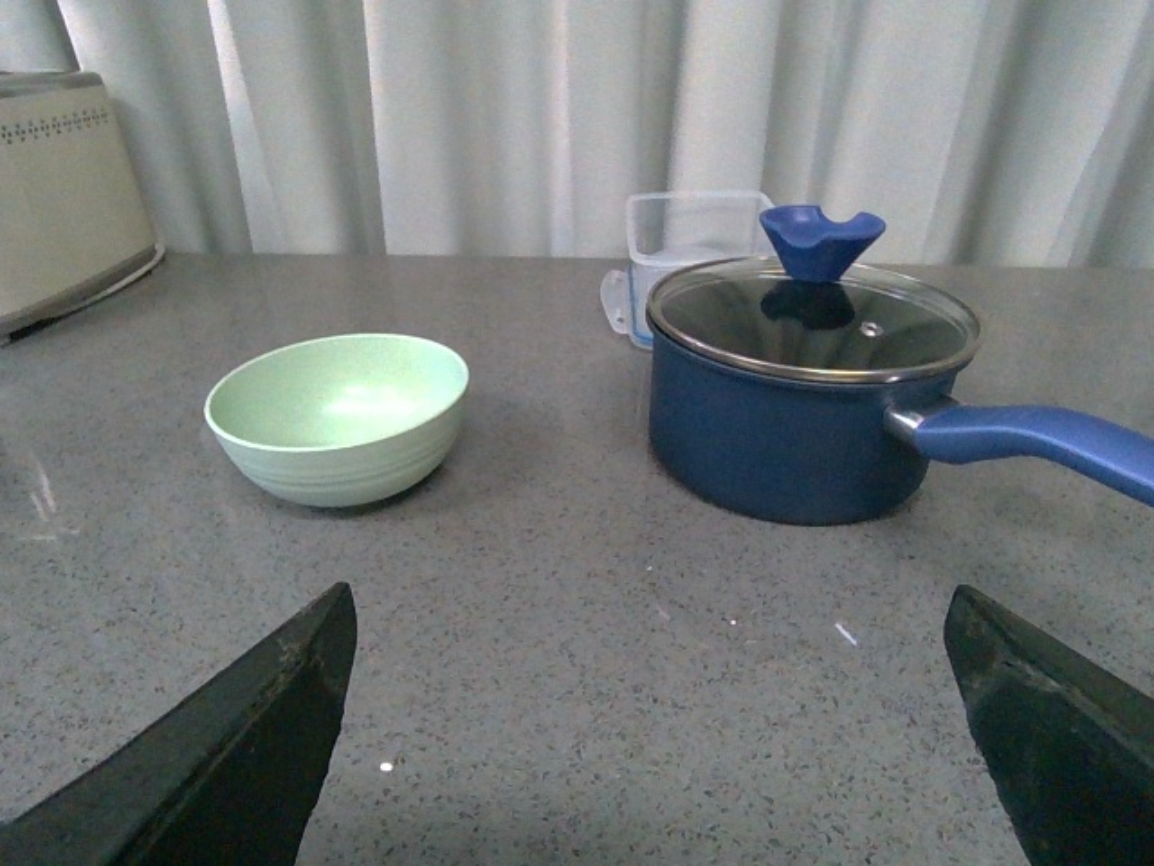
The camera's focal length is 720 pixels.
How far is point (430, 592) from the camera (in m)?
0.319
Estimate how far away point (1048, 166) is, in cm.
70.6
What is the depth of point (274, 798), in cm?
7.9
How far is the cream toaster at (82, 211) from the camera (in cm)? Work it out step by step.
True size ≈ 20.1 cm
Edges: (82, 73), (82, 305)
Size in the image = 305 − 73 = 232 px
Distance from the camera = focal length × true size / size in the image = 720 × 20.1 / 232 = 62.4 cm
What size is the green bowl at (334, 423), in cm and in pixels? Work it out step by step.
True size ≈ 12.3 cm
Edges: (206, 420), (462, 420)
Size in the image = 462 − 206 = 256 px
